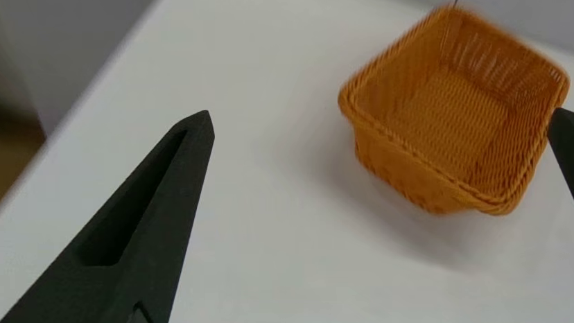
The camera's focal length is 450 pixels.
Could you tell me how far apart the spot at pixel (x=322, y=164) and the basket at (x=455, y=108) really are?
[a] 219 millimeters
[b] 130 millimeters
[a] 219 millimeters
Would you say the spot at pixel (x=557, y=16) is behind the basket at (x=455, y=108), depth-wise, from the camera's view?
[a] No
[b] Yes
[b] Yes
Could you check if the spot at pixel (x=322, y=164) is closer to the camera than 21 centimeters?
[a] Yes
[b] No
[b] No
